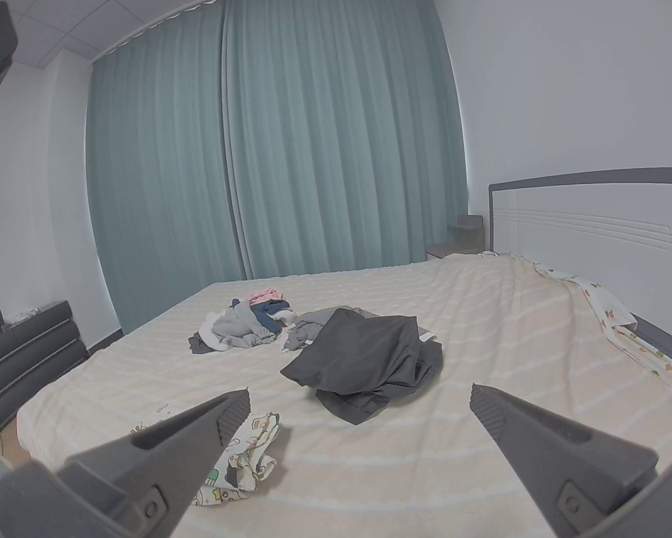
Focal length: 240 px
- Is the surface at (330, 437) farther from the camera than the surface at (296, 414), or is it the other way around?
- the surface at (296, 414)
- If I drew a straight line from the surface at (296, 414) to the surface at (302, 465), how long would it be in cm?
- approx. 11.8 centimetres
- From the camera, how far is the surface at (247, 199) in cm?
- approx. 162.3 centimetres
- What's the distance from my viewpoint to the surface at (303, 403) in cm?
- approx. 44.9 centimetres
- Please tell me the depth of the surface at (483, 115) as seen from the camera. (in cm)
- approx. 115.2 centimetres
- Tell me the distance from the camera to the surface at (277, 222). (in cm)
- approx. 166.8 centimetres
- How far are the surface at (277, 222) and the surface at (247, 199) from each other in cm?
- approx. 28.1 centimetres
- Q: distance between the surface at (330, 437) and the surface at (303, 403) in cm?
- approx. 10.9 centimetres
